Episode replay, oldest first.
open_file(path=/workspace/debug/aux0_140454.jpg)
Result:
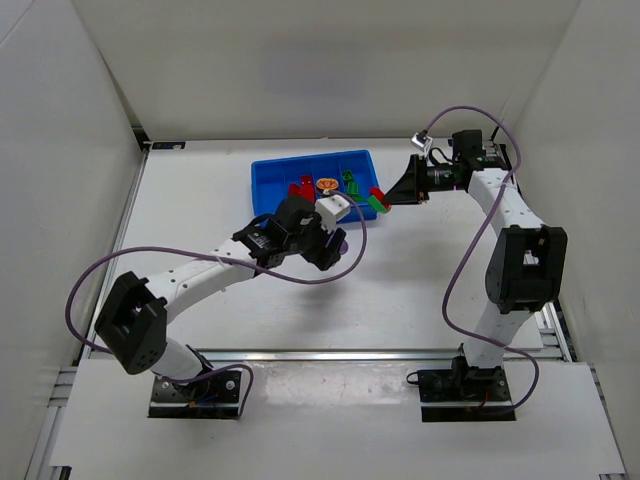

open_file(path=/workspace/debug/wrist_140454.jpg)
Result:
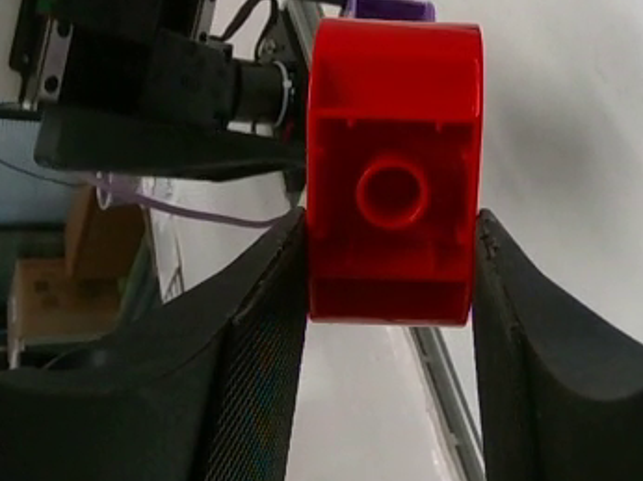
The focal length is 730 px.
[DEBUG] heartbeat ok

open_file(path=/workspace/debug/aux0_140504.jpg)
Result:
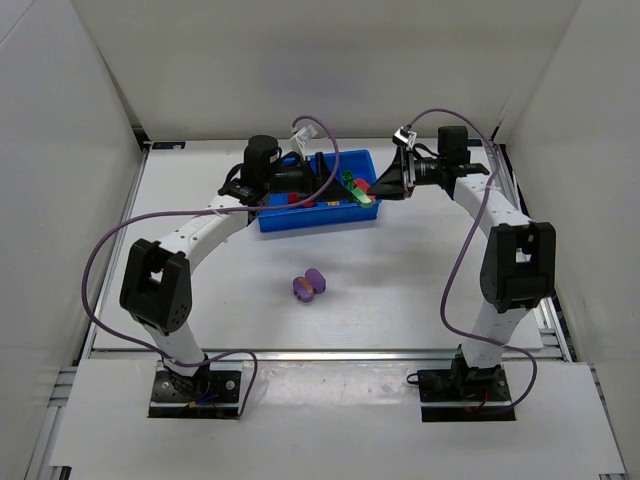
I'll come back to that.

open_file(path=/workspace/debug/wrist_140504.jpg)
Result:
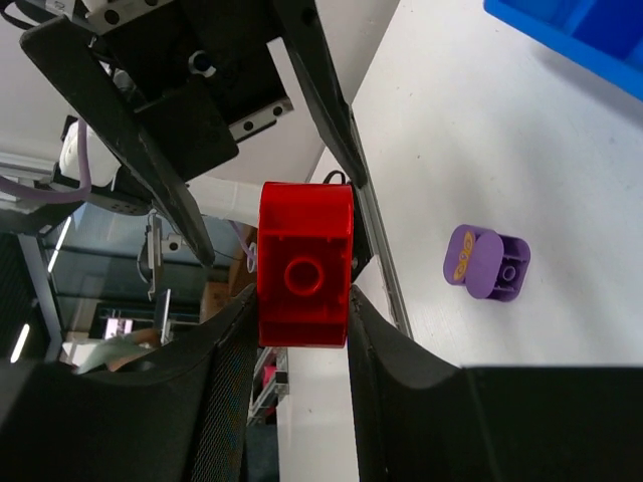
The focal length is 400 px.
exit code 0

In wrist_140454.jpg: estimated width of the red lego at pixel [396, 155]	0.03 m
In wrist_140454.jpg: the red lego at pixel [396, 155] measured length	0.06 m
